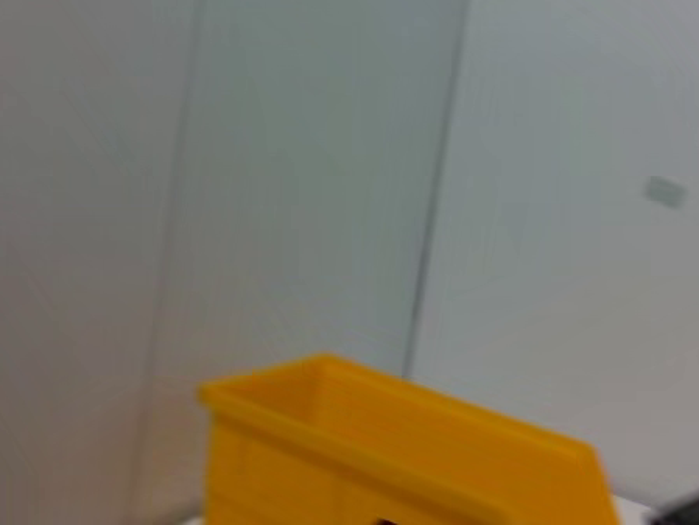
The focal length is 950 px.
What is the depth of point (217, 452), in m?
0.538
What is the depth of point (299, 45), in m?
0.677
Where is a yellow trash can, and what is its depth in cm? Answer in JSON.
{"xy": [410, 449], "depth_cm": 60.3}
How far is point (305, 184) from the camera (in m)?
0.714
